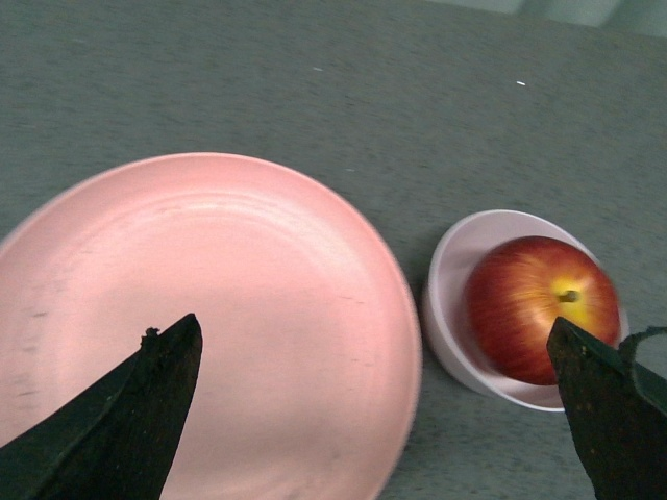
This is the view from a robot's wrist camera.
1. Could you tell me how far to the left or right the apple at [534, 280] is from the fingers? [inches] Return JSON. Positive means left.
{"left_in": -3.6}
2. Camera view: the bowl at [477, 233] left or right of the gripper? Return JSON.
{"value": "right"}
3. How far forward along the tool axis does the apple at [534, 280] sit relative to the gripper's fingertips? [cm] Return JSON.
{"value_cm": 9.6}
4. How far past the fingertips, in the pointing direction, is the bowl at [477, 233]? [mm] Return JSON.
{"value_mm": 162}
